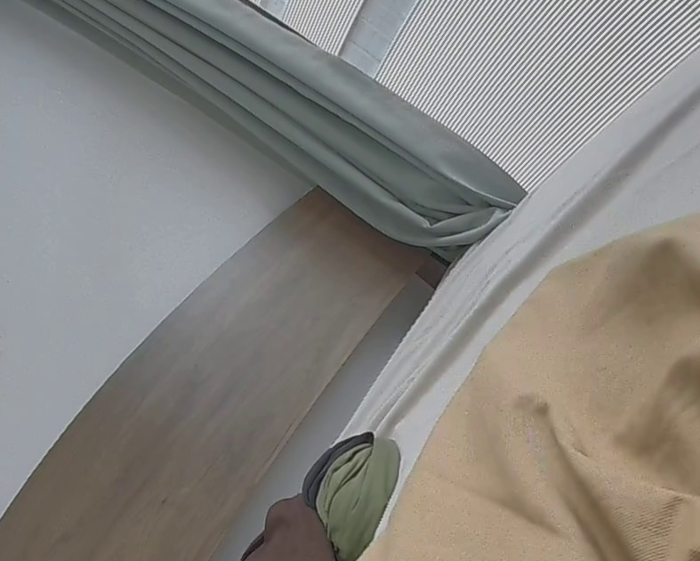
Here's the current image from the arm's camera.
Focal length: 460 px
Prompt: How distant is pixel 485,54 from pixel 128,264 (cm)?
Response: 98.3

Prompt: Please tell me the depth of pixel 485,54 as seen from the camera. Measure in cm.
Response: 112.3

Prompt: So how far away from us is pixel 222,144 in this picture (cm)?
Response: 149.4

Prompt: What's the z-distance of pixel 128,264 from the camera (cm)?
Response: 116.6

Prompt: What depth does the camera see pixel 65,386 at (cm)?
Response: 94.7

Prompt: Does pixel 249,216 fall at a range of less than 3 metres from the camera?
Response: yes

